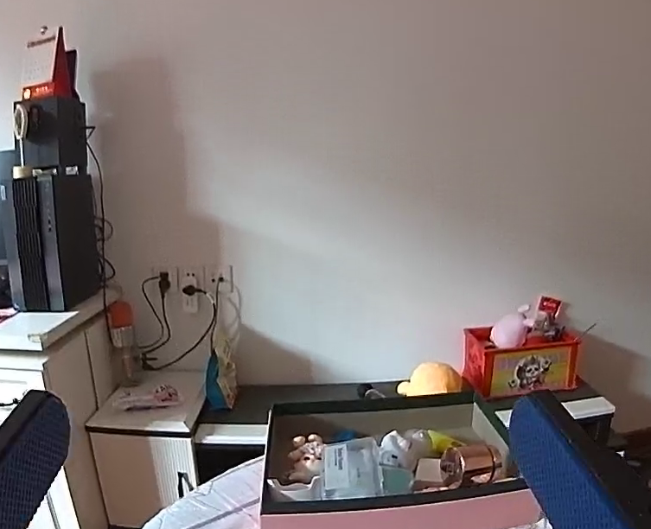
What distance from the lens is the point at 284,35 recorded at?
1525 mm

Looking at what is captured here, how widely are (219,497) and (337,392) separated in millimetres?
1053

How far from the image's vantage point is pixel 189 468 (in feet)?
4.259

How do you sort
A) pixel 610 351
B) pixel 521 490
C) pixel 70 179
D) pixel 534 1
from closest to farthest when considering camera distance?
pixel 521 490, pixel 70 179, pixel 534 1, pixel 610 351

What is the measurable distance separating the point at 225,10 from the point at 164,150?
48.3cm

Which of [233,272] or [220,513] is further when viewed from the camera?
[233,272]

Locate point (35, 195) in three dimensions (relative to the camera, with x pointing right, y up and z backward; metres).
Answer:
(-0.745, 0.172, -1.219)

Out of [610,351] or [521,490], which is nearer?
[521,490]

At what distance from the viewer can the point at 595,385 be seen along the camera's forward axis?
5.606ft

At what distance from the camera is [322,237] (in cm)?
160.7

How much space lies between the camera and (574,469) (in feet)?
0.286

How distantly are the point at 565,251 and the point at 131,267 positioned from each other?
140.6 centimetres

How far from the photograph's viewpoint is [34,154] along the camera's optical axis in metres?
1.261

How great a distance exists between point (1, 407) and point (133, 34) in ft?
3.871

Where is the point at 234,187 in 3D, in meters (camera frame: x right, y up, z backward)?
(-0.272, 0.233, -1.578)

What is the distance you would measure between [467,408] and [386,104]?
1107 millimetres

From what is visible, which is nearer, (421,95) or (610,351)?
(421,95)

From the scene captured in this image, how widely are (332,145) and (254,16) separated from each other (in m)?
0.475

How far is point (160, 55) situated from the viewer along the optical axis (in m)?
1.516

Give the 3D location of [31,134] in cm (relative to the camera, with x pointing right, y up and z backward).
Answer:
(-79.0, 34.7, -125.1)

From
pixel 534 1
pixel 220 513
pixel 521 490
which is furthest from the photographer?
pixel 534 1

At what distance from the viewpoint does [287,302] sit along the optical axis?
1630 millimetres

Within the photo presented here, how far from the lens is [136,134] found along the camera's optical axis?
1543 millimetres
